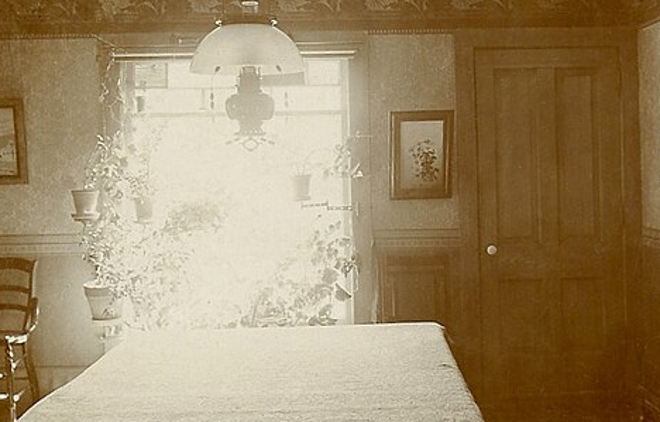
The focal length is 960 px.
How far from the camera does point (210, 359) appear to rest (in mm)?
4130

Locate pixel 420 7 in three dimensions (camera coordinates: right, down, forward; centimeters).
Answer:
(64, -143, 679)

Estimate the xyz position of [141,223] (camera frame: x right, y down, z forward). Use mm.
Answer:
(-1300, 89, 6693)

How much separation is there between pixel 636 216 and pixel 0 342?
442 cm

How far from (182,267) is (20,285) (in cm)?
121

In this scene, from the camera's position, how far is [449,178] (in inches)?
267

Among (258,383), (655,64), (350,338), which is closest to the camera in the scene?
(258,383)

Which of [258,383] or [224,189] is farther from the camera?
[224,189]

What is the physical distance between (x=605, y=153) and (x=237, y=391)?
4.13 metres

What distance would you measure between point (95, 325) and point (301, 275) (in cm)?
146

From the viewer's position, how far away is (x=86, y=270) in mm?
6844

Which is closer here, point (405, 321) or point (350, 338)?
point (350, 338)

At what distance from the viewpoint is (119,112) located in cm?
680

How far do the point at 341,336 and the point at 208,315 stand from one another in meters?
2.40

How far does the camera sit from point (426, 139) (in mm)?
6761

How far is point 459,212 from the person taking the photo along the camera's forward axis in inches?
267

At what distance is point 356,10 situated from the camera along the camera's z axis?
6796 mm

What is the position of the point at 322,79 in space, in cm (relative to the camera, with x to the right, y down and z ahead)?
(-5, -96, 704)

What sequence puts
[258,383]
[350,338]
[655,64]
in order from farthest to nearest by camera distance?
1. [655,64]
2. [350,338]
3. [258,383]

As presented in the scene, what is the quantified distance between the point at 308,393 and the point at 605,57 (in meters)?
4.27

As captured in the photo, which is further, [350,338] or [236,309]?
[236,309]

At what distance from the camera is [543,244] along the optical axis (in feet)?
22.3

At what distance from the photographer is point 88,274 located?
684 centimetres
